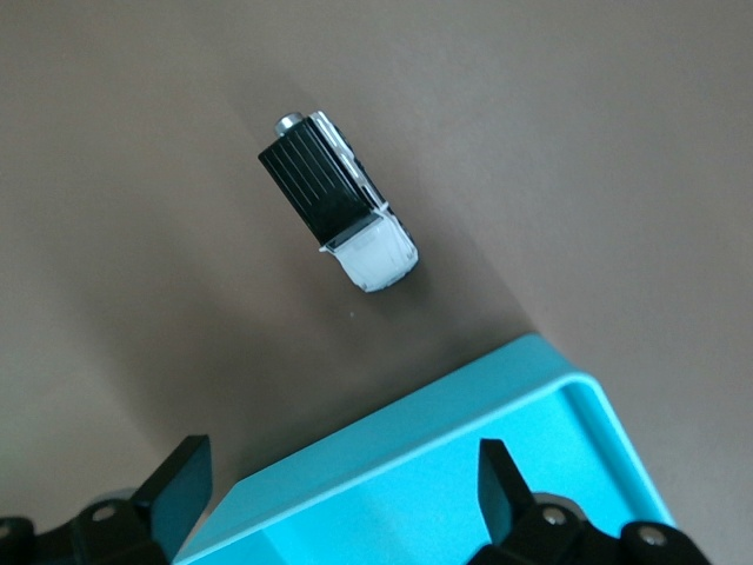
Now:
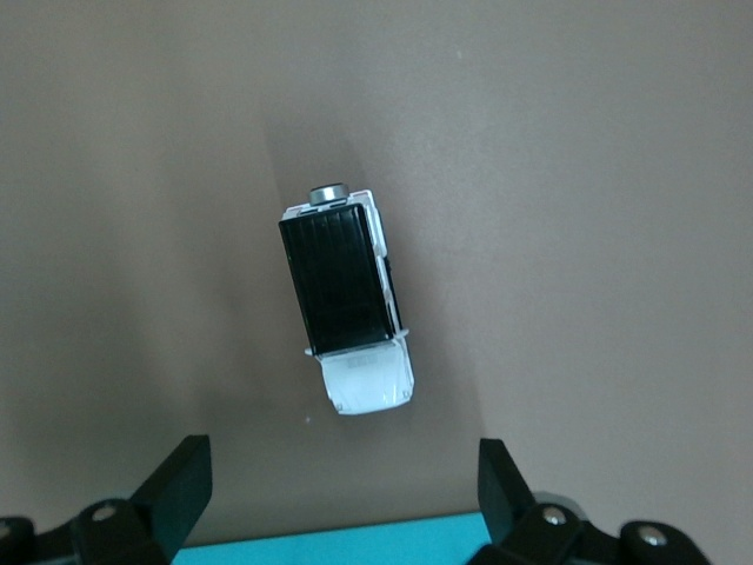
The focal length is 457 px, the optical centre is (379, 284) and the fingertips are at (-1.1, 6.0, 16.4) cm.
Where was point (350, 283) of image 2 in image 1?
[325, 180]
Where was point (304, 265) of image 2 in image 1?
[287, 181]
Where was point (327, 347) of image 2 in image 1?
[330, 237]
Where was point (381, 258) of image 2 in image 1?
[346, 155]
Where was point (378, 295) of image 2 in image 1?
[351, 182]
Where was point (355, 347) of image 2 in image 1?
[351, 229]
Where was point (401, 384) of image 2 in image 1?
[402, 248]
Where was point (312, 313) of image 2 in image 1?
[308, 215]
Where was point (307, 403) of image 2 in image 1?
[347, 300]
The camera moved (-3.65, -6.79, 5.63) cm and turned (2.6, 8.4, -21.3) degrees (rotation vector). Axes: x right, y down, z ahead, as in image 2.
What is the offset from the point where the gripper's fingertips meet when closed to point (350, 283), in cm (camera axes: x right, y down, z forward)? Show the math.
In image 1: (325, 180)
Lens distortion: small
Corrected for the turn = (325, 180) rotated by (-2.6, -8.4, 21.3) degrees = (297, 174)
Parallax in y = 174 - 283 = -109 px
Pixels from centre = 174 - 284 = -110 px
Depth = (focal length × move down - pixels from centre × move ahead) / parallax = (457 × (-6.79) - (-110) × 5.63) / (-109) = (-3103.03 - (-619.3)) / (-109) = -2483.73 / (-109) = 22.8 cm
Right of the camera = (x - centre x) × depth / focal length = (350 - 379) × 22.8 / 457 = -1.4 cm
Down from the camera = (y - centre y) × depth / focal length = (283 - 284) × 22.8 / 457 = 0.0 cm
Offset = (right, down, depth) - fingertips = (-1.4, 0.0, 22.8) - (-1.1, 6.0, 16.4) = (-0.3, -6.0, 6.4) cm
If I closed now, would that point be between the fingertips? no
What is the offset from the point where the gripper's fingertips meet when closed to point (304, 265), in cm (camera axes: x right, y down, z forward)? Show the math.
In image 1: (287, 181)
Lens distortion: small
Corrected for the turn = (287, 181) rotated by (-2.6, -8.4, 21.3) degrees = (259, 160)
Parallax in y = 160 - 265 = -105 px
Pixels from centre = 160 - 284 = -124 px
Depth = (focal length × move down - pixels from centre × move ahead) / parallax = (457 × (-6.79) - (-124) × 5.63) / (-105) = (-3103.03 - (-698.12)) / (-105) = -2404.91 / (-105) = 22.9 cm
Right of the camera = (x - centre x) × depth / focal length = (304 - 379) × 22.9 / 457 = -3.8 cm
Down from the camera = (y - centre y) × depth / focal length = (265 - 284) × 22.9 / 457 = -1.0 cm
Offset = (right, down, depth) - fingertips = (-3.8, -1.0, 22.9) - (-1.1, 6.0, 16.4) = (-2.7, -7.0, 6.5) cm
If I closed now, would that point be between the fingertips? no
